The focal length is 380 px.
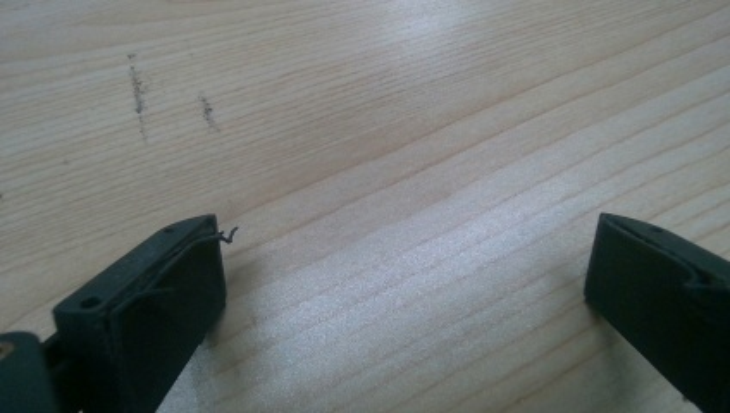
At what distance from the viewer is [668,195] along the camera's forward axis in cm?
11.0

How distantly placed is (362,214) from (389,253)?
1.4 centimetres

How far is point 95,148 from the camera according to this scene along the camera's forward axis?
118mm

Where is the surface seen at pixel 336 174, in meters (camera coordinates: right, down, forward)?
(-0.009, -0.010, 0.114)

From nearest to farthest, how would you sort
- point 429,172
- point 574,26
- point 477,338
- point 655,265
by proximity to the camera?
point 655,265, point 477,338, point 429,172, point 574,26

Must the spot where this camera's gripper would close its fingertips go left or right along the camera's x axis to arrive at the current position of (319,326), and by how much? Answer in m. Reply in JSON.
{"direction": "left", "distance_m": 0.021}

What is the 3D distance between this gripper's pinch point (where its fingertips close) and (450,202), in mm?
18

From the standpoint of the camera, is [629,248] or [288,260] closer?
[629,248]

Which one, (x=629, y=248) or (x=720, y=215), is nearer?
(x=629, y=248)

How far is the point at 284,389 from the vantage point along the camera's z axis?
8.8cm

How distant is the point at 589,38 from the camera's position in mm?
139

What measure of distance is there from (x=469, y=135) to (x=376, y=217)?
0.138ft

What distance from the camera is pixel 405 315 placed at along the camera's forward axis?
95 millimetres

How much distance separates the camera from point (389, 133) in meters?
0.121

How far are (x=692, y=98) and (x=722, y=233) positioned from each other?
0.165 feet

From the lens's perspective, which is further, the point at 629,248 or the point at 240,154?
the point at 240,154

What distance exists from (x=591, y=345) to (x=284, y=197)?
0.295 feet

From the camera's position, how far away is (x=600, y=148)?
0.118 m

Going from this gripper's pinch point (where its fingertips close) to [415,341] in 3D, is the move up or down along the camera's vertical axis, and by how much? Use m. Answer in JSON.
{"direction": "down", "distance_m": 0.026}

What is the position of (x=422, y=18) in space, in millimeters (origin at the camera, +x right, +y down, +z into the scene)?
(22, -73, 144)

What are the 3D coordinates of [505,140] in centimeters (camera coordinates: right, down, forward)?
(4.5, -2.1, 11.9)

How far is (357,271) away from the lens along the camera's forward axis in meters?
0.101

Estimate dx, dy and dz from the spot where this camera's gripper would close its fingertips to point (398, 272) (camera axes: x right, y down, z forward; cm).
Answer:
(-0.1, 1.0, -1.3)

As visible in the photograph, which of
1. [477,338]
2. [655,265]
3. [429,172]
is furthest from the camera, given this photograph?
[429,172]

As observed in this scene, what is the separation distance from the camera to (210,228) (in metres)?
0.082

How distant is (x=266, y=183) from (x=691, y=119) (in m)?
0.140

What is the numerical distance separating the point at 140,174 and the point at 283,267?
55mm
